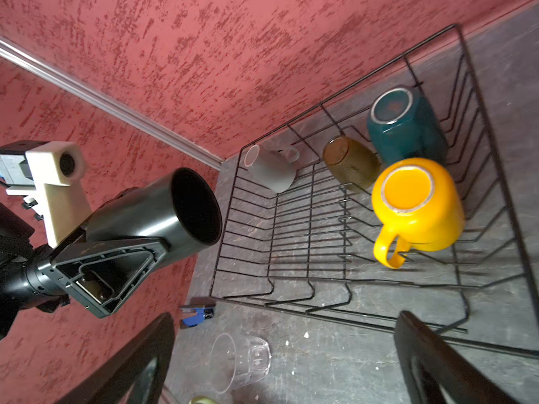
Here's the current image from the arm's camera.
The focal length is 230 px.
**Question:** The handle @ (387, 236), left or right of the fingertips, and how much? I need it in millimetres.
**Answer:** 121 millimetres to the right

**Question:** What is the distance that the fingertips are from the dish rack @ (297, 264)? I need it in millimetres.
**Answer:** 388 millimetres

**Question:** The brown mug @ (351, 162) within 100 millimetres of the fingers' ends? Reply YES or NO.
**Answer:** NO

**Question:** gripper pushed 280 millimetres where it points... still short of the handle @ (387, 236)? Reply YES or NO.
**Answer:** NO

